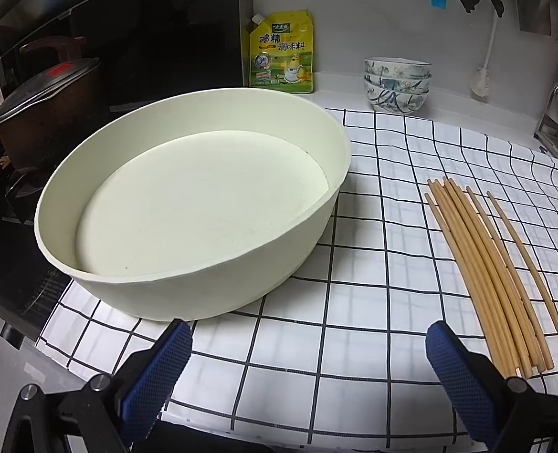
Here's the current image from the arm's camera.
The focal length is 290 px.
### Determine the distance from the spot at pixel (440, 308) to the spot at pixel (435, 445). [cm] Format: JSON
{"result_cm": 11.1}

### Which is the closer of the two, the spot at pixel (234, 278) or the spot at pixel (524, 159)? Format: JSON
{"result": "spot at pixel (234, 278)"}

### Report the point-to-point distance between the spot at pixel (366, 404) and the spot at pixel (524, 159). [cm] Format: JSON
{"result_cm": 45.8}

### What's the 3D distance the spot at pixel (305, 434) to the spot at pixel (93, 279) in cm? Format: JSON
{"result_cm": 15.2}

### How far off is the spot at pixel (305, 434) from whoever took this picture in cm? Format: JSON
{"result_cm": 14.0}

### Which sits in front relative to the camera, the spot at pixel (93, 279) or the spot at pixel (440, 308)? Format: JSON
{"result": "spot at pixel (93, 279)"}

